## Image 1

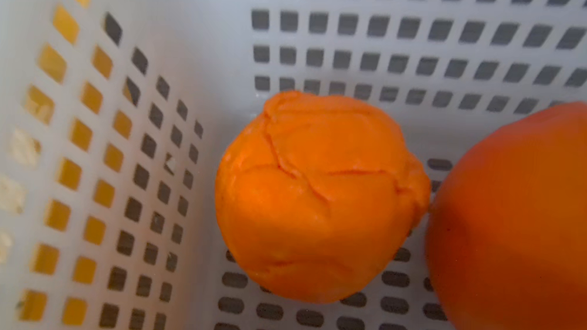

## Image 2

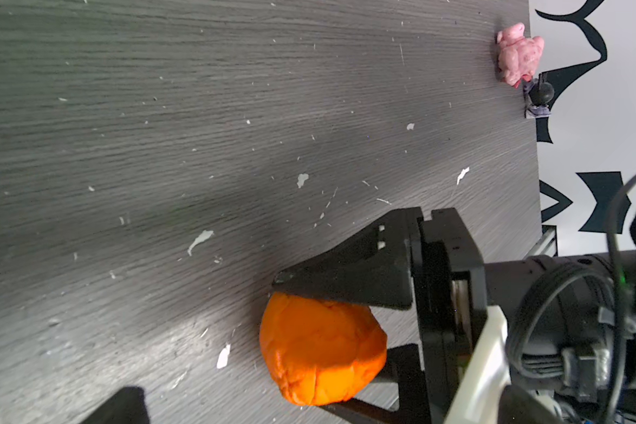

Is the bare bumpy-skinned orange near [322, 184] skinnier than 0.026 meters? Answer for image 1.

no

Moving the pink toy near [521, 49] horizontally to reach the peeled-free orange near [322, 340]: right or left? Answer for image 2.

left

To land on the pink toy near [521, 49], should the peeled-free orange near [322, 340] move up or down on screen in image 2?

up

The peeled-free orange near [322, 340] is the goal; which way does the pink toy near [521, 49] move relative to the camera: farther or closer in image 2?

closer

